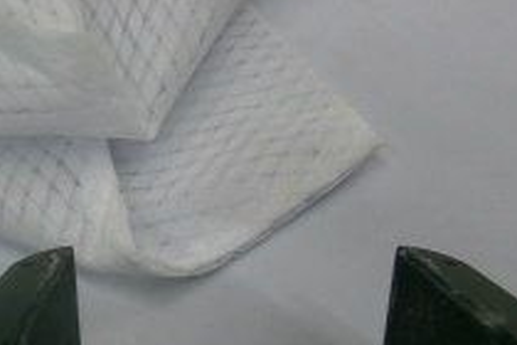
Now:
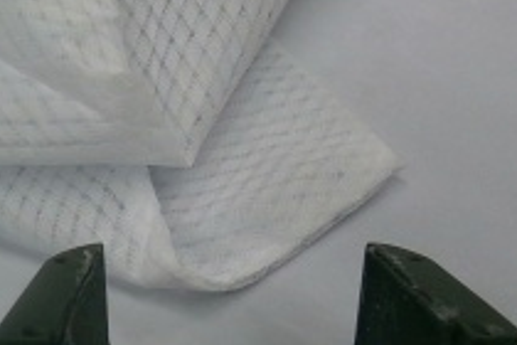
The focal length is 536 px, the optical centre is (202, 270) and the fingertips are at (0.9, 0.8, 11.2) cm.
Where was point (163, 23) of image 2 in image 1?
out of view
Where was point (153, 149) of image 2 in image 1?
[111, 119]
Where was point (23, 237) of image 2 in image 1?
out of view
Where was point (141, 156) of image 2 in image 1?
[98, 127]
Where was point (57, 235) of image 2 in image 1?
[5, 213]
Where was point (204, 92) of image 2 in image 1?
[169, 59]
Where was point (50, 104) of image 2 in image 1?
out of view
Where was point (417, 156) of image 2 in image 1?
[398, 133]
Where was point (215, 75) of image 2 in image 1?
[182, 40]
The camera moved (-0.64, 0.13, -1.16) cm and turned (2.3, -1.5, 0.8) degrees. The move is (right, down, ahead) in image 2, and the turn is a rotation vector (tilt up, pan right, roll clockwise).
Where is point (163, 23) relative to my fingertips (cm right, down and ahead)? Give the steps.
In image 1: out of view, so can't triangulate
Depth by eye ≈ 15.9 cm
Right of the camera = (x - centre x) × depth / focal length = (163 - 202) × 15.9 / 536 = -1.2 cm
Down from the camera = (y - centre y) × depth / focal length = (23 - 270) × 15.9 / 536 = -7.3 cm
From the fingertips = (right, down, depth) - fingertips = (-1.2, -7.3, 15.9) - (0.9, 0.8, 11.2) = (-2.1, -8.1, 4.7) cm
Between the fingers? no
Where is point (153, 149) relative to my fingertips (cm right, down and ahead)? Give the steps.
In image 1: (111, 119)
Lens distortion: small
Without the rotation = (111, 119) rotated by (-2.3, 1.5, -0.8) degrees = (124, 144)
Disparity in x = 124 - 153 = -29 px
Pixels from centre = 124 - 202 = -78 px
Depth = (focal length × move right - pixels from centre × move ahead) / disparity = (536 × (-0.64) - (-78) × (-1.16)) / (-29) = (-343.04 - 90.48) / (-29) = -433.52 / (-29) = 14.9 cm
Right of the camera = (x - centre x) × depth / focal length = (153 - 202) × 14.9 / 536 = -1.4 cm
Down from the camera = (y - centre y) × depth / focal length = (149 - 270) × 14.9 / 536 = -3.4 cm
From the fingertips = (right, down, depth) - fingertips = (-1.4, -3.4, 14.9) - (0.9, 0.8, 11.2) = (-2.3, -4.2, 3.7) cm
Between the fingers? no
